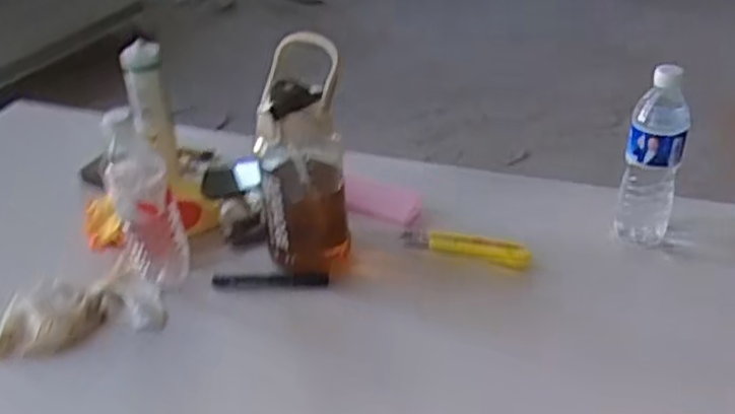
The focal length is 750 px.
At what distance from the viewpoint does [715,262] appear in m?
0.947

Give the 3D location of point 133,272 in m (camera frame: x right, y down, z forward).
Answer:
(-0.292, 0.082, 0.942)

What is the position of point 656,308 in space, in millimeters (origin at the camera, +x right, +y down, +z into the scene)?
(351, 124, 917)

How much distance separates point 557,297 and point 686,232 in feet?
0.676

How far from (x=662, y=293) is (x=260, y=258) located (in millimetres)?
509

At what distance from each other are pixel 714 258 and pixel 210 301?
2.070 ft

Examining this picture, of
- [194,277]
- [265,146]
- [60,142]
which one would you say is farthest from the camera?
[60,142]

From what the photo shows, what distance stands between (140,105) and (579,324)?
649mm

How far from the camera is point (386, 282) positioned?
3.087 ft

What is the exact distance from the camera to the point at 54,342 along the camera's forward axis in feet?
2.851

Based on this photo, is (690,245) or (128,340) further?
(690,245)

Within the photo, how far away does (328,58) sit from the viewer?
2.790 ft

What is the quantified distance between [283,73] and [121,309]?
347 millimetres

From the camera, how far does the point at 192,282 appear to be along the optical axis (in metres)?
0.949

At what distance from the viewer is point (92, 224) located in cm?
105.5

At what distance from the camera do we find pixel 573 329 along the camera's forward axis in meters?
0.910

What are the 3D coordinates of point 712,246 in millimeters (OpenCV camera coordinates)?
(440, 50, 963)

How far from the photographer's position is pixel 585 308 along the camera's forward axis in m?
0.919

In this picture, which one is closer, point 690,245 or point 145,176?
point 145,176

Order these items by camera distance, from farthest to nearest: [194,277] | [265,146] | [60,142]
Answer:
1. [60,142]
2. [194,277]
3. [265,146]

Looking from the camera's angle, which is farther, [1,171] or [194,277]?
[1,171]

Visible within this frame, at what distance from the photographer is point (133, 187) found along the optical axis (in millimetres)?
875

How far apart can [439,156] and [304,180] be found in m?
1.915
